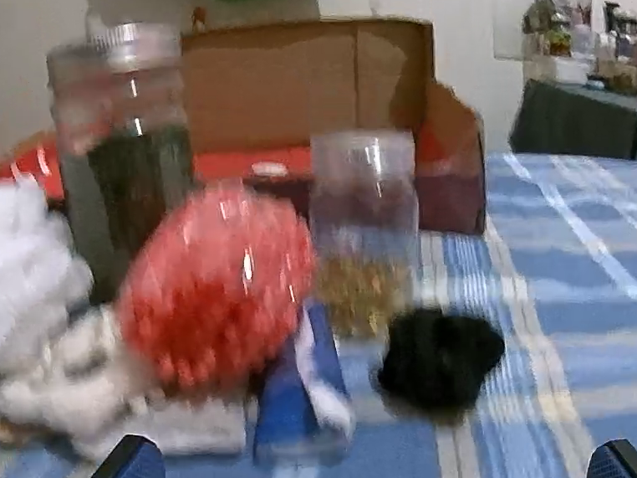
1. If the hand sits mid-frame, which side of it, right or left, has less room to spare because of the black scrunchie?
Right.
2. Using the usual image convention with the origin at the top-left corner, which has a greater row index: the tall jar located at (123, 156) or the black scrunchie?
The black scrunchie.
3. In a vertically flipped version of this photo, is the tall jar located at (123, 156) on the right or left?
Left.
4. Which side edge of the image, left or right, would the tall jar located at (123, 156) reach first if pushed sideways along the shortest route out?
Left.
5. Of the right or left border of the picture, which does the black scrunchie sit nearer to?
Right.
